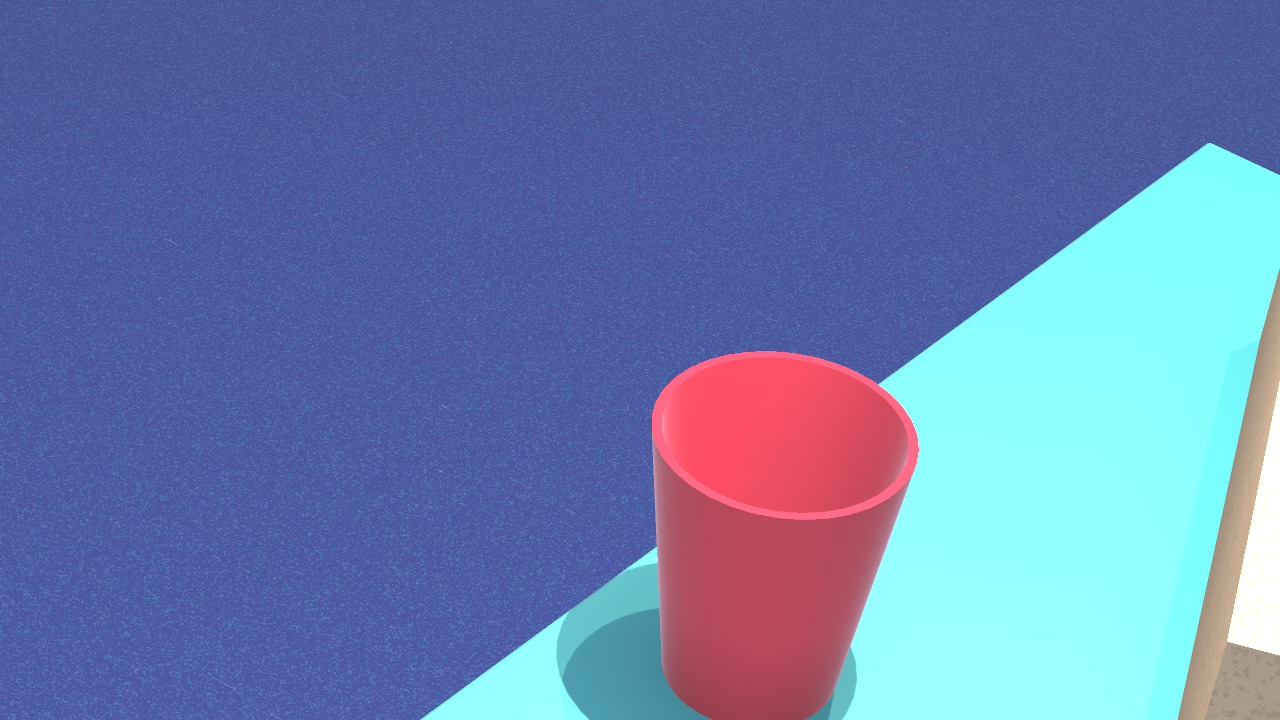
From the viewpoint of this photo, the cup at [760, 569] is eighty-four centimetres away.
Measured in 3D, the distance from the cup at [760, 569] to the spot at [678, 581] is three centimetres.
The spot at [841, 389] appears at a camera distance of eighty-eight centimetres.
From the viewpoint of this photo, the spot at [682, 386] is eighty-seven centimetres away.
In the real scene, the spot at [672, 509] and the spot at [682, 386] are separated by four centimetres, point to point.
